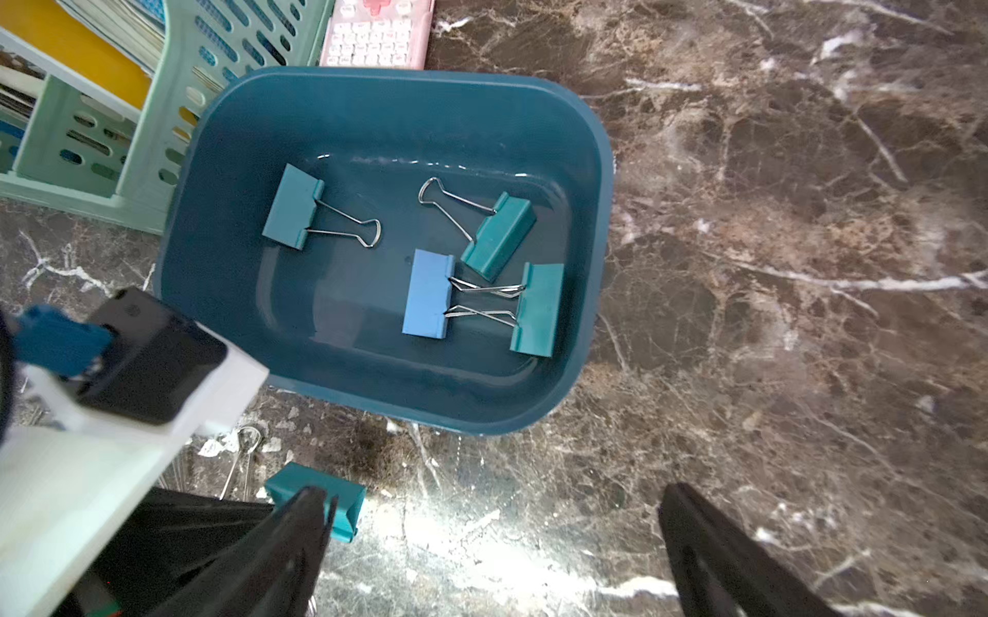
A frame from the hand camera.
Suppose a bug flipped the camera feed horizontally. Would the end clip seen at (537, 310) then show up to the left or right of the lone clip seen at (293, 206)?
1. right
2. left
2. left
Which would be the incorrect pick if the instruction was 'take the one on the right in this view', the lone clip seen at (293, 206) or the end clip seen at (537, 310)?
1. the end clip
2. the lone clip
2. the lone clip
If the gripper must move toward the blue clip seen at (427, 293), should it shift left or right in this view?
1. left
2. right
1. left
